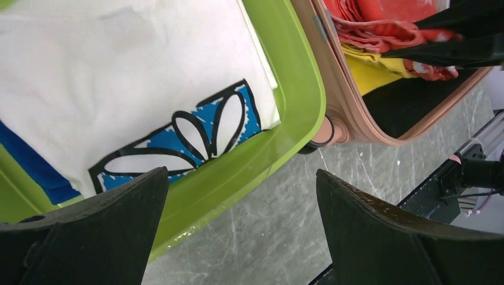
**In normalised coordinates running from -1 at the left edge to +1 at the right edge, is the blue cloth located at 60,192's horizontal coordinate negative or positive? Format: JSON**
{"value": "negative"}

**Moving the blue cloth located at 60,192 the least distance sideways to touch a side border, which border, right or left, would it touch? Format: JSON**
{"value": "left"}

